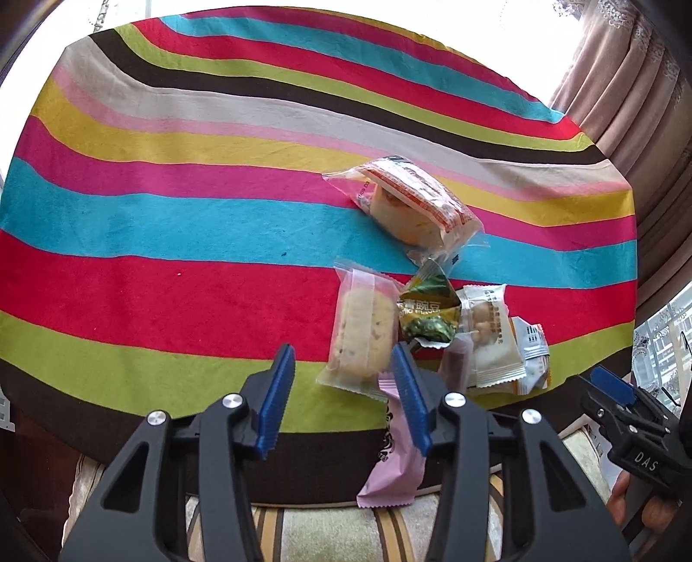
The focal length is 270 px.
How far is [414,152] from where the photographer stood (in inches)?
12.21

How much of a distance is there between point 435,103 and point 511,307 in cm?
37.1

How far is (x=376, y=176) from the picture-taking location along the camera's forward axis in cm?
19.2

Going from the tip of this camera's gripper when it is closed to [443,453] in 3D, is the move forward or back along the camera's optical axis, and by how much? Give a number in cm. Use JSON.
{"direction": "back", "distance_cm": 6.9}

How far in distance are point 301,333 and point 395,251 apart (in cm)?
10.3

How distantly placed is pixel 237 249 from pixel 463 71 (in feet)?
1.766

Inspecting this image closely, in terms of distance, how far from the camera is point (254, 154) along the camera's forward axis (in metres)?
0.231

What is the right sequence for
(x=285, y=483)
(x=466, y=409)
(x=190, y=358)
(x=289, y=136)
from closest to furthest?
(x=466, y=409), (x=285, y=483), (x=190, y=358), (x=289, y=136)

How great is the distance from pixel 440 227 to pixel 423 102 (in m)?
0.339

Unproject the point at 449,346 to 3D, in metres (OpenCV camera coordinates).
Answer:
(0.060, 0.036, 0.142)

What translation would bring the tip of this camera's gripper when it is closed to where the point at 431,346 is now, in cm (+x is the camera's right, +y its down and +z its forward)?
(4.8, 0.0, 0.8)

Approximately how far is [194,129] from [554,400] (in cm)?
45.8

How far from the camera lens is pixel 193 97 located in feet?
0.746

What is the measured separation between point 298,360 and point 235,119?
0.266 meters

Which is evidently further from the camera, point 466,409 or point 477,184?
point 477,184

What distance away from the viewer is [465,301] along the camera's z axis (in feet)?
0.543

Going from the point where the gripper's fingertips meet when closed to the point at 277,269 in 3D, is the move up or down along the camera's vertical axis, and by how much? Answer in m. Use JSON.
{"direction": "up", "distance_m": 0.045}

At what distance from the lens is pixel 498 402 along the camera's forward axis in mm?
164

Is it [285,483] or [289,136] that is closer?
[285,483]

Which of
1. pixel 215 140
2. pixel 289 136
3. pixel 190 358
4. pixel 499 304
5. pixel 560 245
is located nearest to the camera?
pixel 190 358

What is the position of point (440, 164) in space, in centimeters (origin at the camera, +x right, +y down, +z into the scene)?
(12.8, -16.2, 31.5)

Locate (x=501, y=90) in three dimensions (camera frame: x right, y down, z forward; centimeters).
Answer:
(33.3, -41.5, 37.9)

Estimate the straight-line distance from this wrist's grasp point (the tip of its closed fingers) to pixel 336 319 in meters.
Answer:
0.032

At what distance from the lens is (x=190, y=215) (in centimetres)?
18.6

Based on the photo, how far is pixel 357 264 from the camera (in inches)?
7.78

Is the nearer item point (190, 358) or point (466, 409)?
point (466, 409)

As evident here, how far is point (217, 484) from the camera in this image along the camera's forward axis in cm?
4.2
